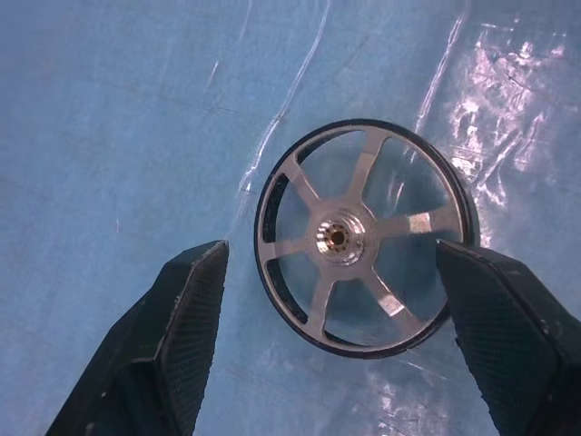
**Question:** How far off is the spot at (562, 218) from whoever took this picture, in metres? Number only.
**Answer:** 0.128

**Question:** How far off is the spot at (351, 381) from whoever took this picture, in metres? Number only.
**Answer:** 0.152

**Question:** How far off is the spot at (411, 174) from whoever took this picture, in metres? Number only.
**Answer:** 0.146

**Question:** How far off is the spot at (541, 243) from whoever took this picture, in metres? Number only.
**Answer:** 0.130

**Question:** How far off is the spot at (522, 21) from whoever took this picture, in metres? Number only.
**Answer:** 0.136

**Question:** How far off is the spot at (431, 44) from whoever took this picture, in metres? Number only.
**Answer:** 0.147

